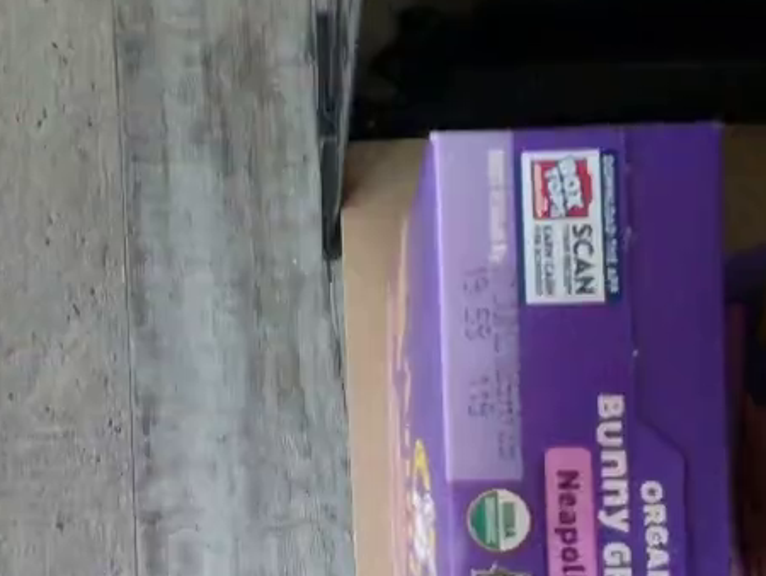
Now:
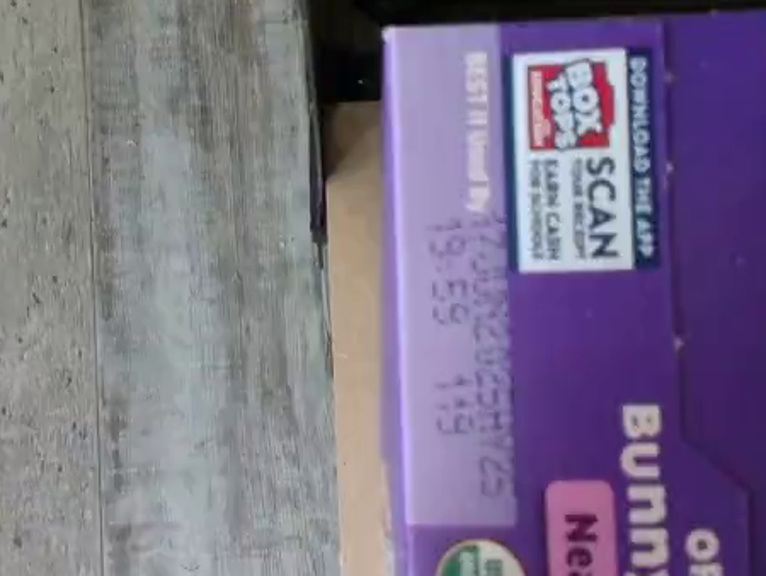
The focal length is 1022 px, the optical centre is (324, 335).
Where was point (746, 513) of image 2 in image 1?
[681, 470]
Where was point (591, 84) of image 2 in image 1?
[575, 173]
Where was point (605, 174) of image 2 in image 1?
[585, 236]
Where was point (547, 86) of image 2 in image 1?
[545, 174]
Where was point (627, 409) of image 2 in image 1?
[600, 398]
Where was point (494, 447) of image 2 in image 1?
[508, 425]
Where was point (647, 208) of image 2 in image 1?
[614, 260]
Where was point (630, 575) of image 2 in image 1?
[602, 512]
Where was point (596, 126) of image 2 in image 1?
[579, 203]
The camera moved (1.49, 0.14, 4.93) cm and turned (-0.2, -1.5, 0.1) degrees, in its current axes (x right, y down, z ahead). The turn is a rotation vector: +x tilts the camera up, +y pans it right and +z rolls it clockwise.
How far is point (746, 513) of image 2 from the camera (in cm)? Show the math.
Match in image 1: (681, 470)
Lens distortion: small
Corrected for the turn = (681, 470) rotated by (0.2, 1.5, -0.1) degrees = (711, 467)
Parallax in y = 467 − 513 = -46 px
Pixels from centre = 467 − 335 = 132 px
Depth = (focal length × move down − pixels from centre × move ahead) / parallax = (1022 × 0.14 − 132 × 4.93) / (-46) = (143.08 − 650.76) / (-46) = -507.68 / (-46) = 11.0 cm
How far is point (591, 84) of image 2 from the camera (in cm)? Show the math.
Match in image 1: (575, 173)
Lens distortion: small
Corrected for the turn = (575, 173) rotated by (0.2, 1.5, -0.1) degrees = (603, 168)
Parallax in y = 168 − 84 = 84 px
Pixels from centre = 168 − 335 = -167 px
Depth = (focal length × move down − pixels from centre × move ahead) / parallax = (1022 × 0.14 − (-167) × 4.93) / 84 = (143.08 − (-823.31)) / 84 = 966.39 / 84 = 11.5 cm
